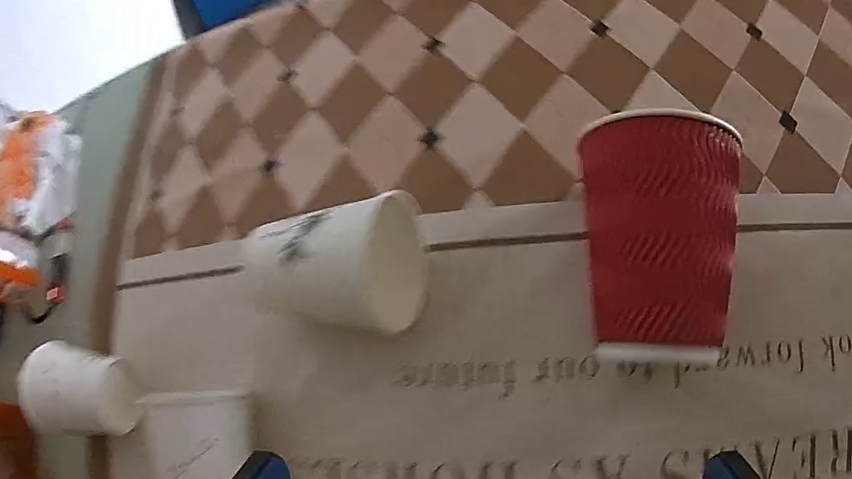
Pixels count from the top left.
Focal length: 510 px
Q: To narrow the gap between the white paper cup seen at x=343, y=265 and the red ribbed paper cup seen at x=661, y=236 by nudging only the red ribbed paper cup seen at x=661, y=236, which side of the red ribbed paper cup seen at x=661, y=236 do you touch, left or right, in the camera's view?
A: right
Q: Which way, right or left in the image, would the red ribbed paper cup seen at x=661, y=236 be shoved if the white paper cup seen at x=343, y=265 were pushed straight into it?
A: right
